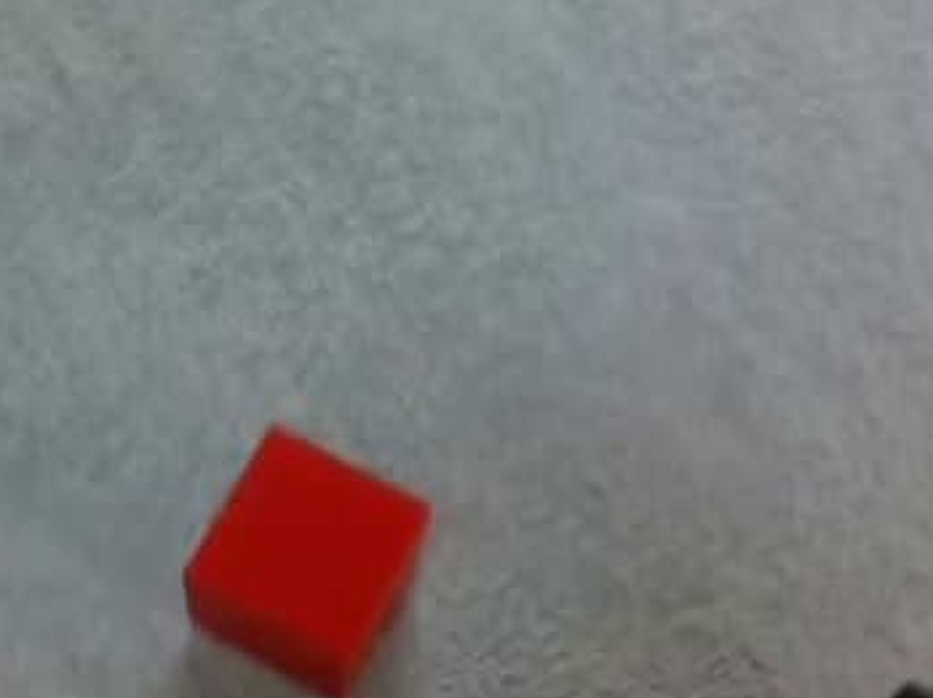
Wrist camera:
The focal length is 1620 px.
Operator: What's the grasp width for the red cube?
Robot: 4 centimeters.
Operator: Where along the depth axis is the red cube, counting from the camera?
Robot: 32 centimeters.
